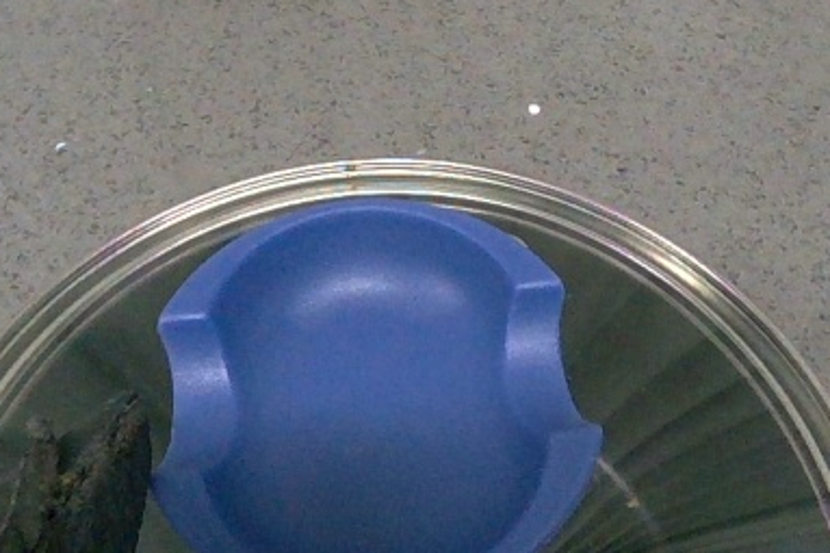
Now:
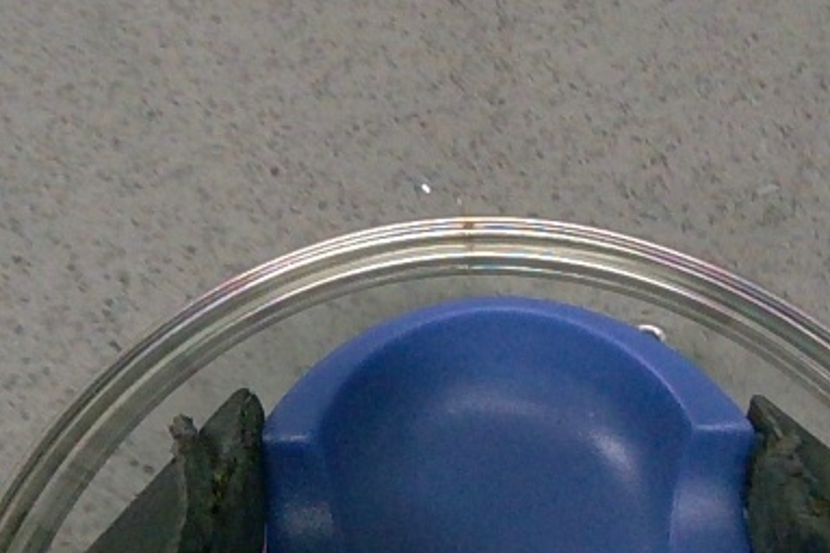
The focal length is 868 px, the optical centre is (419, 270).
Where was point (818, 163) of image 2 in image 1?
[12, 197]
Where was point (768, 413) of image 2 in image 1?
on the gripper
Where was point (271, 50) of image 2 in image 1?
out of view
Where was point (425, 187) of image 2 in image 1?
out of view
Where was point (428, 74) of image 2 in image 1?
out of view
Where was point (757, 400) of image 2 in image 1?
on the gripper
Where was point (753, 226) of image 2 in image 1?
out of view
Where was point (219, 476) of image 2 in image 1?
on the gripper
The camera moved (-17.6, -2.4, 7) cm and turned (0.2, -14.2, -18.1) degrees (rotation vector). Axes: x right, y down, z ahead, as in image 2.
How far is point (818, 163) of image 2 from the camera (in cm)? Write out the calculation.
Match in image 1: (12, 197)
Lens distortion: small
Without the rotation = (12, 197) rotated by (-0.2, 14.2, 18.1) degrees = (286, 124)
Shift in x = 286 - 818 = -532 px
Pixels from centre = 286 - 419 = -133 px
Depth = (focal length × move right - pixels from centre × move ahead) / shift = (868 × (-17.6) - (-133) × 7) / (-532) = (-15276.8 - (-931)) / (-532) = -14345.8 / (-532) = 27.0 cm
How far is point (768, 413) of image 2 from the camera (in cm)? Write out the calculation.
Match in image 1: it moves with the camera, so can't triangulate
Estimated depth ≈ 9.7 cm
